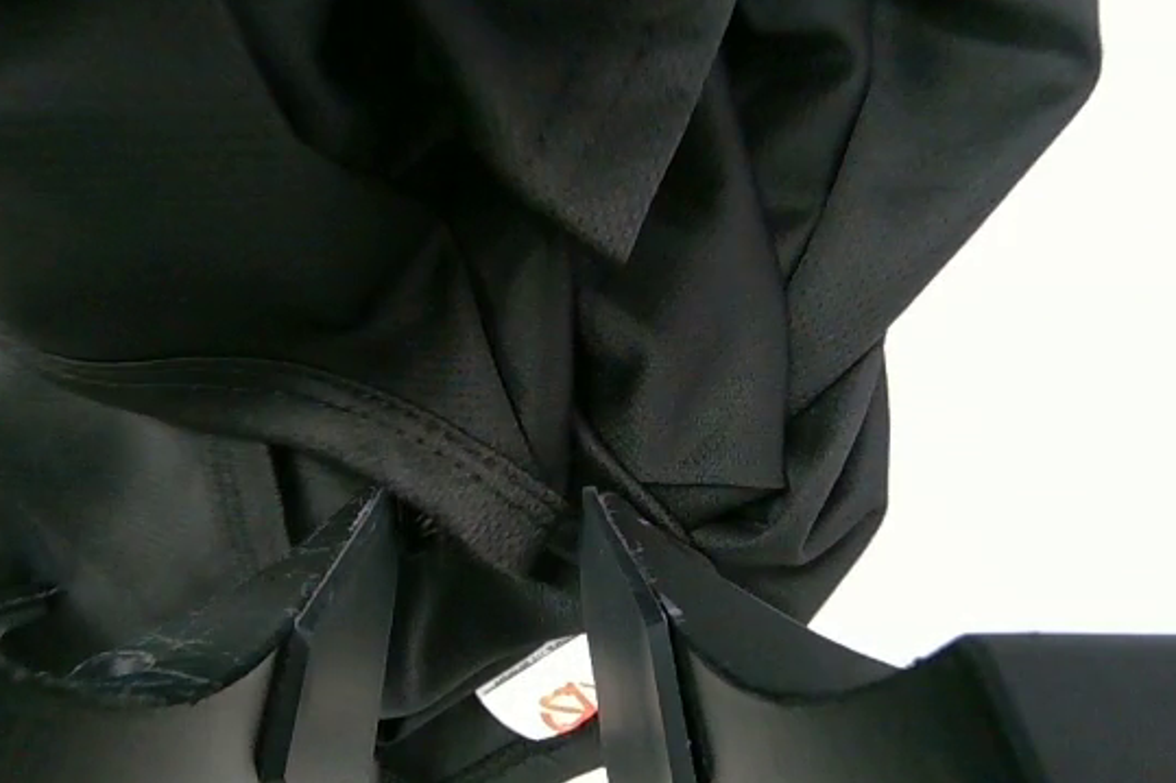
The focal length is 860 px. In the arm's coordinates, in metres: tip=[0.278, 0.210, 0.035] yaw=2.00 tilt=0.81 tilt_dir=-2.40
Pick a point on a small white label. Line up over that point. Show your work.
Small white label: pixel (540, 696)
Going straight down, the gripper lands at: (485, 507)
Error right in the image: about 0.003 m
Error up in the image: about -0.046 m
Image right, in the arm's axes = (cos(yaw), sin(yaw)) = (cos(2.00), sin(2.00)) = (-0.416, 0.909)
Image up, in the arm's axes = (-sin(yaw), cos(yaw)) = (-0.909, -0.416)
Move = error right * image right + error up * image up = 0.003 * (-0.416, 0.909) + (-0.046) * (-0.909, -0.416) = (0.041, 0.022) m
New position = tip + move = (0.278, 0.210) + (0.041, 0.022) = (0.319, 0.232) m
Distance to move = sqrt(0.041^2 + 0.022^2) = 0.047 m
Lined up before the move (within 0.02 m)? 0.047 >= 0.02, so no
